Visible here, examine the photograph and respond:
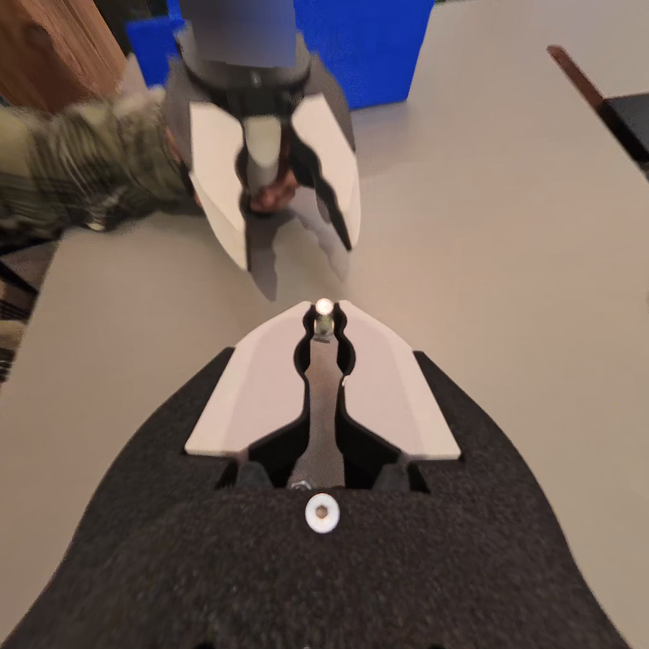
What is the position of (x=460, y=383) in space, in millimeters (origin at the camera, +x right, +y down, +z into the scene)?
(99, 43, 197)

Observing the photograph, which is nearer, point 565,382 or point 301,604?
point 301,604

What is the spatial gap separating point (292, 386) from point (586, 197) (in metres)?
0.34

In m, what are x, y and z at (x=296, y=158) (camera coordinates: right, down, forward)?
(-0.019, -0.114, 0.186)

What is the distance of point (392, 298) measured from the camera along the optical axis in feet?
0.75

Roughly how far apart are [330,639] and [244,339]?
0.256ft

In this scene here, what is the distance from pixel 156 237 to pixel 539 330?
35.3 cm

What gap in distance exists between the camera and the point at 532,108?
0.31 m

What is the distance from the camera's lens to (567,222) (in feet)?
0.80

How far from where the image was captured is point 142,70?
10.35 inches

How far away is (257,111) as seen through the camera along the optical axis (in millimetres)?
169

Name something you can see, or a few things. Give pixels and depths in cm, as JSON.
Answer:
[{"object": "blue bin", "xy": [368, 52], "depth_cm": 27.5}]

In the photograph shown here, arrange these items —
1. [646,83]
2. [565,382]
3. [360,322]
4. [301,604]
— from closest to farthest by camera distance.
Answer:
1. [301,604]
2. [360,322]
3. [565,382]
4. [646,83]

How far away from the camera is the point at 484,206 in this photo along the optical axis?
0.26 m

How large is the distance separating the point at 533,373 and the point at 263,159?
0.809 ft

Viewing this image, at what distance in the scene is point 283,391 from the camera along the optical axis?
7.8 cm

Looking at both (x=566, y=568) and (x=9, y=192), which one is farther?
(x=9, y=192)

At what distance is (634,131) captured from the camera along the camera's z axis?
280mm
